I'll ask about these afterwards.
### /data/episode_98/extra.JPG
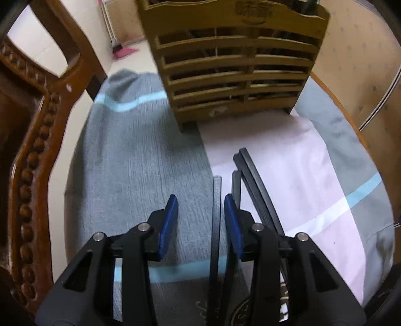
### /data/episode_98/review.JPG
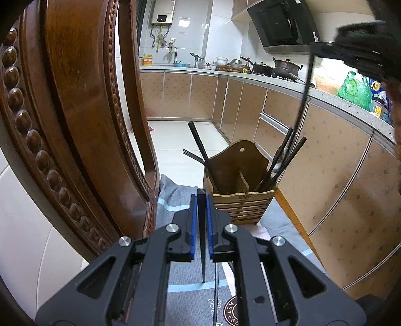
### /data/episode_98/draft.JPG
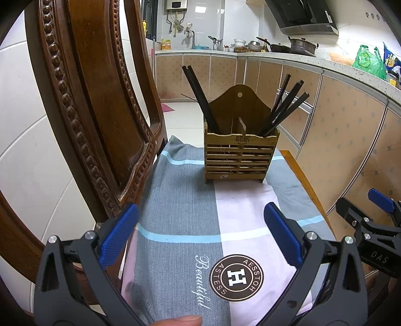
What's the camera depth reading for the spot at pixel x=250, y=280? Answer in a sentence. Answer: The depth is 17.0 cm.
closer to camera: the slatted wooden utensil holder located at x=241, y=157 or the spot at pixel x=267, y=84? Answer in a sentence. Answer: The nearer one is the slatted wooden utensil holder located at x=241, y=157.
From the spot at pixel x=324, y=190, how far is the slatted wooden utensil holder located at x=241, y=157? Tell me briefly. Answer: Somewhere around 61.6 cm.
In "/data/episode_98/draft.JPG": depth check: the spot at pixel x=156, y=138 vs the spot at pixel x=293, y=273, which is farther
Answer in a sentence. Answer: That's the spot at pixel x=156, y=138.
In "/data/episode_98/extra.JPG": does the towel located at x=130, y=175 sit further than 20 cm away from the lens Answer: No
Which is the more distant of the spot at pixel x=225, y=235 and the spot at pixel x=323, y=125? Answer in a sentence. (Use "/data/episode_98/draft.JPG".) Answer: The spot at pixel x=323, y=125 lies farther out.
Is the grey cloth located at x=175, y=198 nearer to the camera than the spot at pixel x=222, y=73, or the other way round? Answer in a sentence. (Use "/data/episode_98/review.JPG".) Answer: The grey cloth located at x=175, y=198 is nearer the lens.
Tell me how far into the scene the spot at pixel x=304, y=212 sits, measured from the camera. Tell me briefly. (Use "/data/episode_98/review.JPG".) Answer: Roughly 66.8 cm.
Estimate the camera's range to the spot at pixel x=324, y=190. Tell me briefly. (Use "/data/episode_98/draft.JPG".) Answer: About 56.5 cm.
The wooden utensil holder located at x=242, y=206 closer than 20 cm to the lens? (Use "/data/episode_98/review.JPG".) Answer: No
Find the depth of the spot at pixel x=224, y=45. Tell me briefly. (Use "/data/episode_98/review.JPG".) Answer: Somewhere near 183.9 cm.
